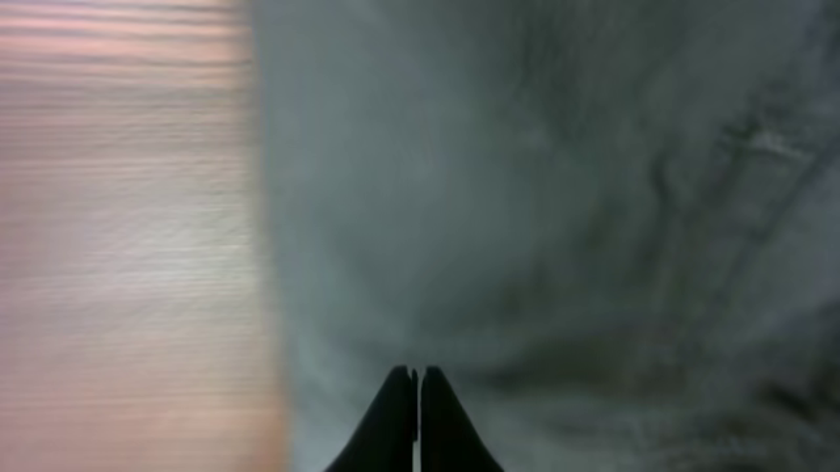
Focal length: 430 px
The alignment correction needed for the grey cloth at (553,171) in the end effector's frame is 0.043 metres to the right and 0.031 metres up.
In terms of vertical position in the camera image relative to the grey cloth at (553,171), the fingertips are further down.
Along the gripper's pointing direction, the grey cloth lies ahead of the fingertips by 0.062 metres.
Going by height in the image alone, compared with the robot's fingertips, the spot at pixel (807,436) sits lower.
